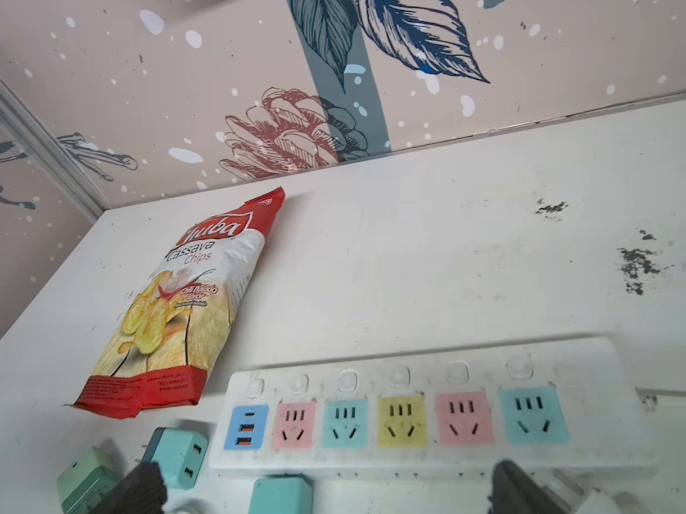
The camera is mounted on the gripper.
**A bar sliding in from the left side of the image would reach which one last, the teal plug at (x=280, y=505) or the long power strip at (x=430, y=414)?
A: the teal plug B: the long power strip**
B

**If every pixel's y is replaced by the image height minus y, which side of the long power strip at (x=430, y=414) does the teal plug at (x=280, y=505) land on, left or right?
A: right B: left**
B

